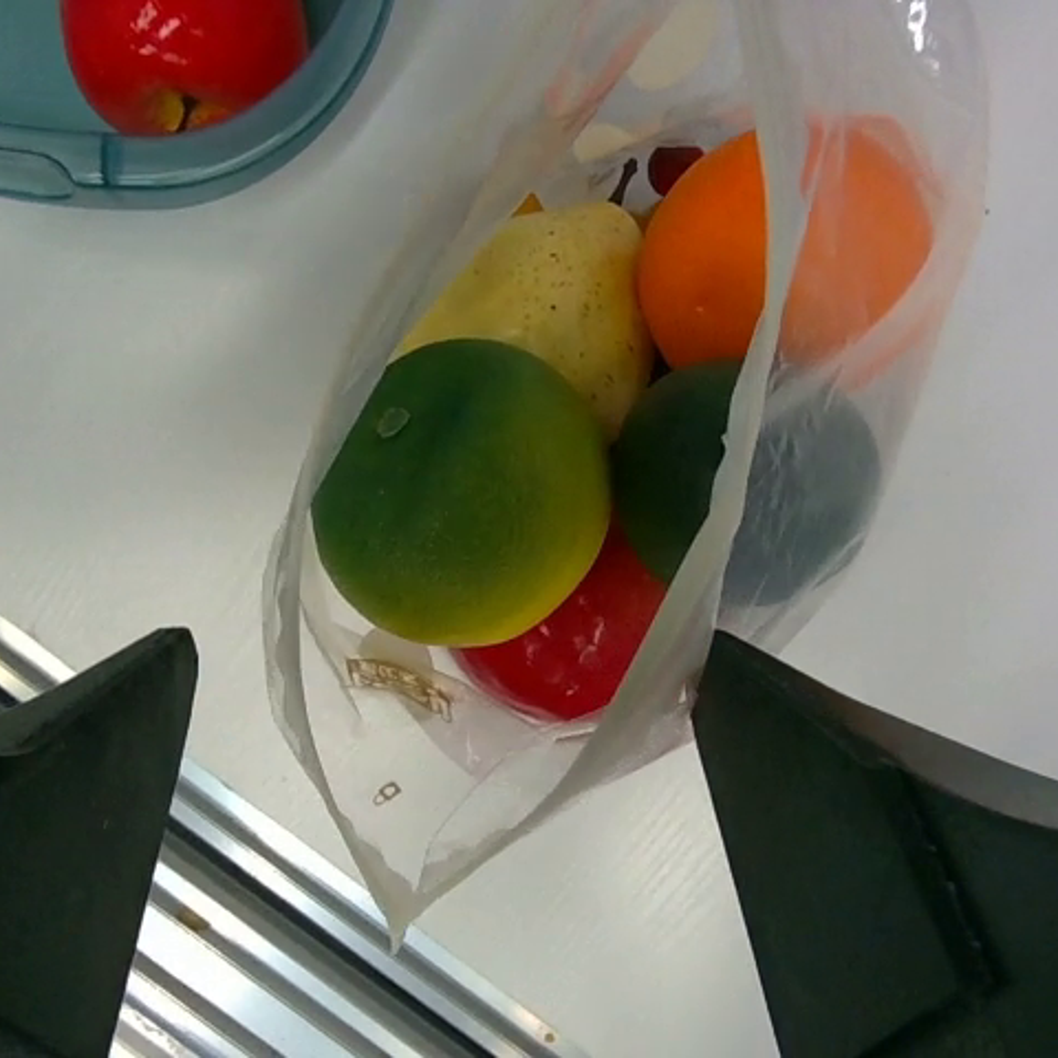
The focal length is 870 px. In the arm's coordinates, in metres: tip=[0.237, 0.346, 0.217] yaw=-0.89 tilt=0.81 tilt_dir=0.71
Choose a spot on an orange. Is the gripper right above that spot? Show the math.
Orange: pixel (682, 296)
Spot straight below the gripper: (445, 617)
Error right in the image: about 0.063 m
Error up in the image: about 0.078 m
Image right, in the arm's axes = (cos(yaw), sin(yaw)) = (cos(-0.89), sin(-0.89)) = (0.629, -0.777)
Image up, in the arm's axes = (-sin(yaw), cos(yaw)) = (0.777, 0.629)
Move = error right * image right + error up * image up = 0.063 * (0.629, -0.777) + 0.078 * (0.777, 0.629) = (0.100, 0.000) m
Target = tip + move = (0.237, 0.346) + (0.100, 0.000) = (0.337, 0.346) m
Distance to move = sqrt(0.100^2 + 0.000^2) = 0.100 m
Lined up (within 0.02 m)? 0.100 >= 0.02, so no
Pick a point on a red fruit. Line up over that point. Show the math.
Red fruit: pixel (162, 67)
Spot straight below the gripper: (445, 617)
Error right in the image: about -0.090 m
Error up in the image: about 0.160 m
Image right, in the arm's axes = (cos(yaw), sin(yaw)) = (cos(-0.89), sin(-0.89)) = (0.629, -0.777)
Image up, in the arm's axes = (-sin(yaw), cos(yaw)) = (0.777, 0.629)
Move = error right * image right + error up * image up = -0.090 * (0.629, -0.777) + 0.160 * (0.777, 0.629) = (0.068, 0.171) m
Target = tip + move = (0.237, 0.346) + (0.068, 0.171) = (0.305, 0.517) m
Distance to move = sqrt(0.068^2 + 0.171^2) = 0.184 m
Lined up before the move (within 0.02 m)? 0.184 >= 0.02, so no
